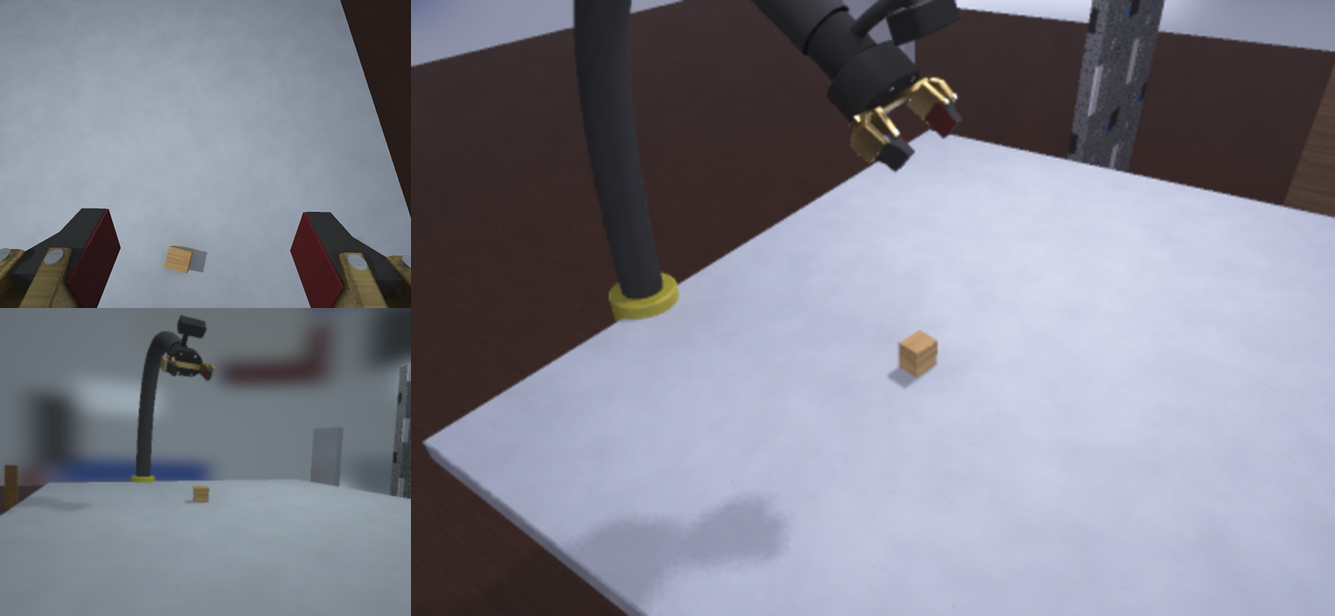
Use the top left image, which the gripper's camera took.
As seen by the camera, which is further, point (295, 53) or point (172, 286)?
point (295, 53)

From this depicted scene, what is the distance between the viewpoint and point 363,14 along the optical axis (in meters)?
1.414

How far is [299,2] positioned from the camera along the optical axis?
57.0cm

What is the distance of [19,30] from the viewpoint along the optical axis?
555 mm

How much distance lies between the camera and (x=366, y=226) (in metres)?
0.363

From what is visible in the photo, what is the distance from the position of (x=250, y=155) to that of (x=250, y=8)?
16.36 inches

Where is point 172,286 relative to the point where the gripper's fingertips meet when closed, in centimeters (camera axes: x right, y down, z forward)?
(-5.3, 17.9, 25.3)

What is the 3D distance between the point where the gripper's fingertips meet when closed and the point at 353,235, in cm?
38.5

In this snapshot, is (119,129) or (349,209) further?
(119,129)

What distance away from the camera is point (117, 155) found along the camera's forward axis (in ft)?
1.380

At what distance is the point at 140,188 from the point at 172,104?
18.9 cm

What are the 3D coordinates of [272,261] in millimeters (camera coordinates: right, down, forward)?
(108, 174, 347)

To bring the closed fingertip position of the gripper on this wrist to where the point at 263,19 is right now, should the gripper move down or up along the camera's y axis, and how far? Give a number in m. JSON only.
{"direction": "up", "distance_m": 0.374}

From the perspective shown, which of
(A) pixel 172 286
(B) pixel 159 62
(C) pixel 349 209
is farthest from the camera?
(B) pixel 159 62

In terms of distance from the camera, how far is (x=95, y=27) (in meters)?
0.553

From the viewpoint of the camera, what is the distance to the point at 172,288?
33.7cm

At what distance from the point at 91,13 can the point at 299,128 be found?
23.93 inches

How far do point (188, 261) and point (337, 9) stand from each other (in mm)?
691

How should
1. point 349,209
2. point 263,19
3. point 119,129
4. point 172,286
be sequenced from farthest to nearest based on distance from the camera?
point 263,19 > point 119,129 > point 349,209 > point 172,286

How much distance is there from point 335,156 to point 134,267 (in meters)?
0.412

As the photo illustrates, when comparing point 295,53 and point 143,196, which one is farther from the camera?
point 295,53

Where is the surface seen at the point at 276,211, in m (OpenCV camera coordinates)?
(0.123, 0.102, 0.375)

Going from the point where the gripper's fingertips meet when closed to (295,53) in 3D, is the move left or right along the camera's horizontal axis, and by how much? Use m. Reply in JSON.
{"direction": "right", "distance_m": 0.214}

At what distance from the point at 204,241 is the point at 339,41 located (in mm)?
553

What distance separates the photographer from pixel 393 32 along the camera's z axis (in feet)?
4.435

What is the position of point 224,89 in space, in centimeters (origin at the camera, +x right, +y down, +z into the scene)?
(4.0, -14.3, 47.2)

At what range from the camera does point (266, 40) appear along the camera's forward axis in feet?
1.715
